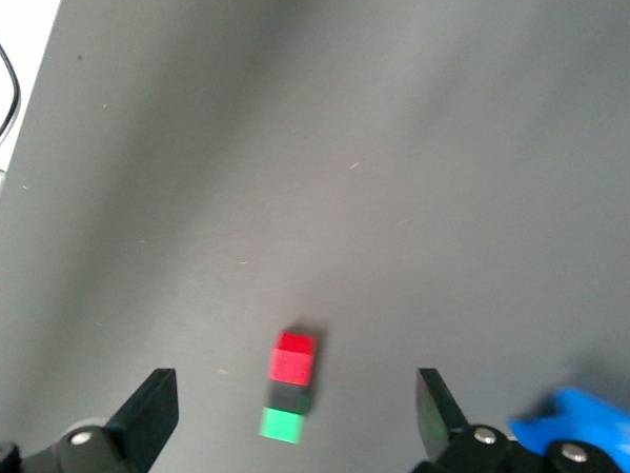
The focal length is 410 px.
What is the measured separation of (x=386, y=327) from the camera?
410 millimetres

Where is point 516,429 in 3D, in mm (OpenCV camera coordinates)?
(203, 194, 404)

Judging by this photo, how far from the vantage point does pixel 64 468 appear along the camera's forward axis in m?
0.093

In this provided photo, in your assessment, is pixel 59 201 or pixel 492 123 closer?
pixel 492 123

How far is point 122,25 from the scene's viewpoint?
1.210ft

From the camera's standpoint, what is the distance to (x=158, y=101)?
0.381 m

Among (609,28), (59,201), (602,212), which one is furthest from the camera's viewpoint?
(59,201)

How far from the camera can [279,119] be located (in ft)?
1.228

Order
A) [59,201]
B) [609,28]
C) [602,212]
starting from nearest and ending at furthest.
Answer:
[609,28] < [602,212] < [59,201]

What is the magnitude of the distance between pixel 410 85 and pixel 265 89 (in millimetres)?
130

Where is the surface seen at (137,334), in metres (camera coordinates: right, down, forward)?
(-0.192, 0.106, 0.438)

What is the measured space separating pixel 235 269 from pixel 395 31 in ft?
0.869

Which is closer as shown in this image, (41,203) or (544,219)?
(544,219)

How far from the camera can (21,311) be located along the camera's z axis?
17.52 inches

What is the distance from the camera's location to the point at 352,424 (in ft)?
1.440

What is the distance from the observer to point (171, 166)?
394 millimetres

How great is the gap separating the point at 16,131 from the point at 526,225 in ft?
1.647

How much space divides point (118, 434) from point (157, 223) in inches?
12.59

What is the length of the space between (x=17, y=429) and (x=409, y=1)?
2.058 ft

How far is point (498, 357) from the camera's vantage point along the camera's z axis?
1.335 feet

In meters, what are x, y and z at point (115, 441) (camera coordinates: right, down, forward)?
(-0.055, 0.056, 0.110)

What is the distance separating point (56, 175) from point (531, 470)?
1.493ft
